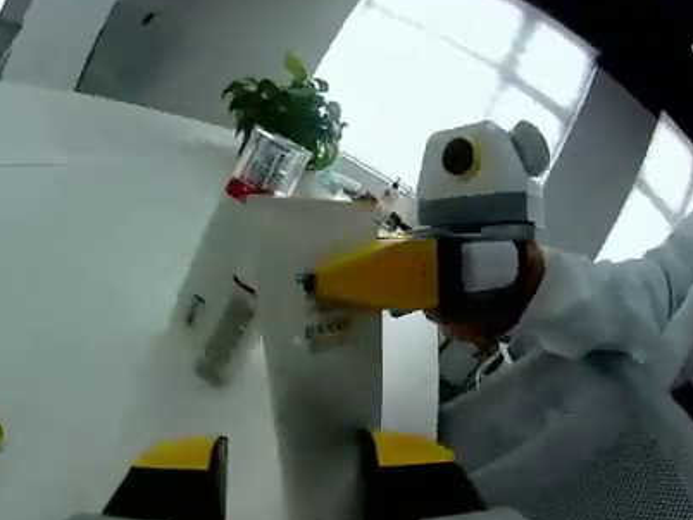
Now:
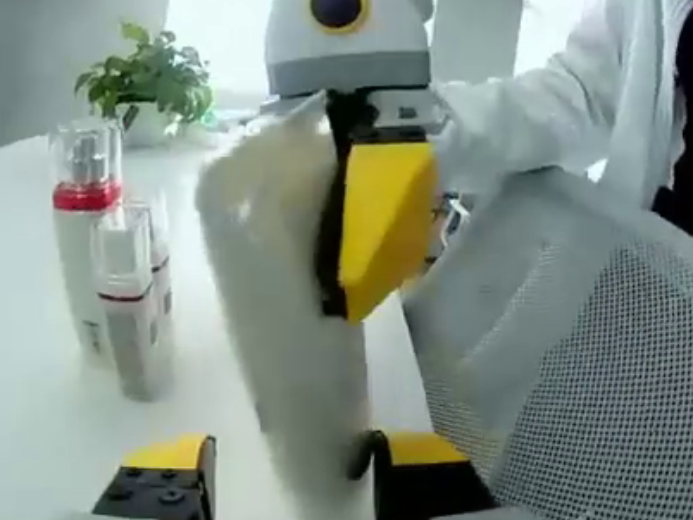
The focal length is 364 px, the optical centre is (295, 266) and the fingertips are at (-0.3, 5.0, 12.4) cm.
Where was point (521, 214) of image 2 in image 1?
[561, 371]
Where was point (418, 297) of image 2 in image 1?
[449, 409]
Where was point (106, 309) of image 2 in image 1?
[232, 292]
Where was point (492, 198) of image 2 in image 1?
[541, 353]
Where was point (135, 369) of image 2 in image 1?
[222, 354]
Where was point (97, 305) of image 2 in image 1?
[223, 286]
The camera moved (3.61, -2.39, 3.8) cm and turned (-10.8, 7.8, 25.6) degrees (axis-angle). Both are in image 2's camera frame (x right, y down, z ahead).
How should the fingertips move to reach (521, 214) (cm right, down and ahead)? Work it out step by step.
Match in image 1: (561, 371)
Lens distortion: too large to triangulate
Depth by eye ≈ 25.6 cm
Right of the camera ≈ 18.6 cm
Down from the camera ≈ -4.3 cm
Offset = (right, down, depth) - fingertips = (18.6, -4.3, 25.6) - (-0.3, 5.0, 12.4) = (18.9, -9.3, 13.2) cm
Would closing now pinch that exact spot? no
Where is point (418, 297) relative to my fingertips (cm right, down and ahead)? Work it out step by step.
Match in image 1: (449, 409)
Lens distortion: too large to triangulate
Depth by eye ≈ 33.7 cm
Right of the camera ≈ 11.8 cm
Down from the camera ≈ 2.9 cm
Offset = (right, down, depth) - fingertips = (11.8, 2.9, 33.7) - (-0.3, 5.0, 12.4) = (12.1, -2.1, 21.3) cm
Would closing now pinch that exact spot? no
